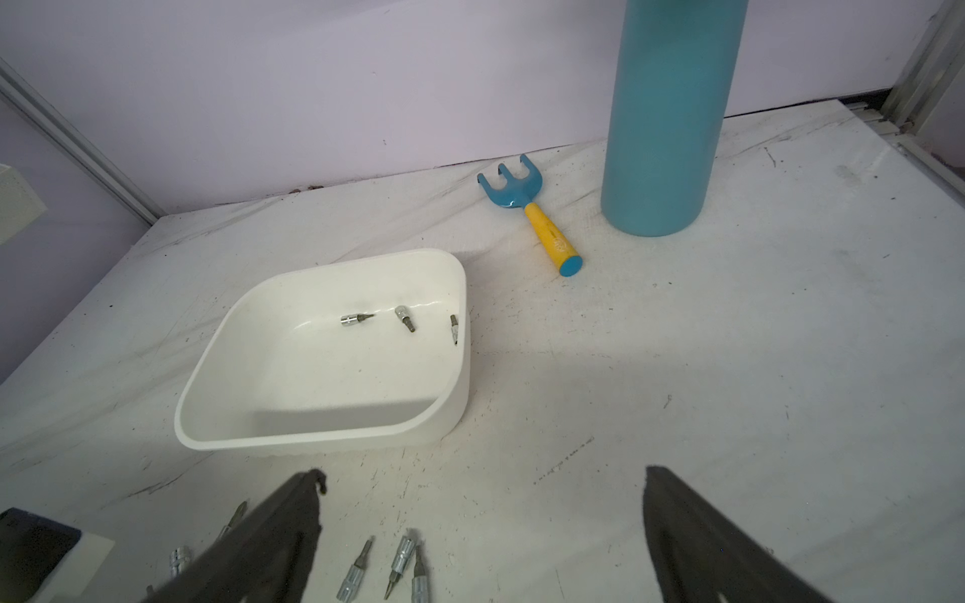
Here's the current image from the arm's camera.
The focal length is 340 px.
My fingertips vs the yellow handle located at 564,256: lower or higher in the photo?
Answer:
lower
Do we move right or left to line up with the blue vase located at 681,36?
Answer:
right
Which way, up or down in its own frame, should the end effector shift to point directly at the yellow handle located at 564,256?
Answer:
down
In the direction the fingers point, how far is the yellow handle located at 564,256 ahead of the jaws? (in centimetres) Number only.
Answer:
25.1
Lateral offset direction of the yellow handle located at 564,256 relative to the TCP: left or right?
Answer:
right
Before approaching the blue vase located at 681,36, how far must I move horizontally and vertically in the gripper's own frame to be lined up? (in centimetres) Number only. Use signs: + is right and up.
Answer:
13.7, 13.2
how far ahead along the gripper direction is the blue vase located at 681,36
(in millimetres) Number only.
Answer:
217
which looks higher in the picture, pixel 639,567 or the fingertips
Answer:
the fingertips
